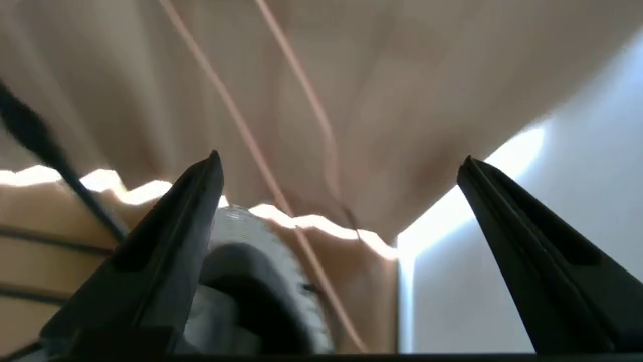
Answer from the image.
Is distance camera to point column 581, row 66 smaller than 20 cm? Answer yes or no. No
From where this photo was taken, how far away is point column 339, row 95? 71.1 cm
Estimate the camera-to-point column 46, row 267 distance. 90.6 cm
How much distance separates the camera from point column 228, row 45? 60.4 cm
